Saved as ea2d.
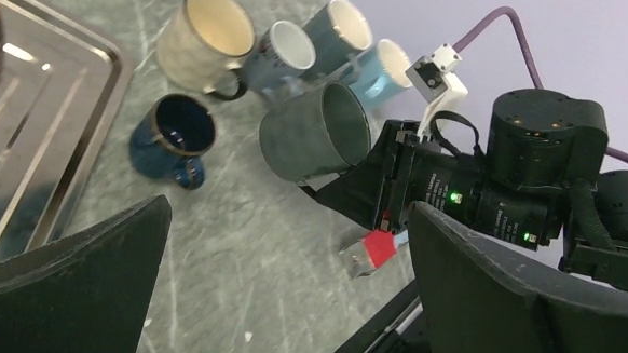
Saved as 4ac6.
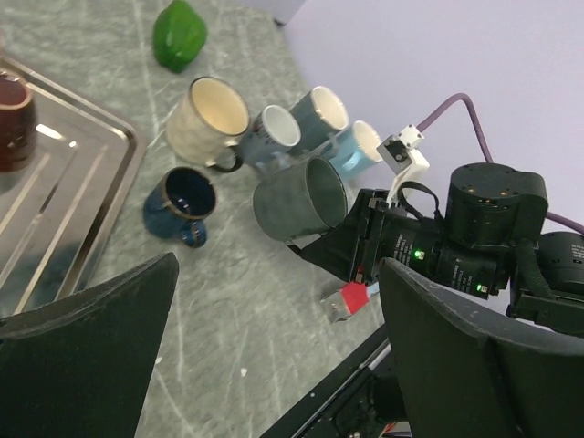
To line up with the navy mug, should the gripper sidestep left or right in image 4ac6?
left

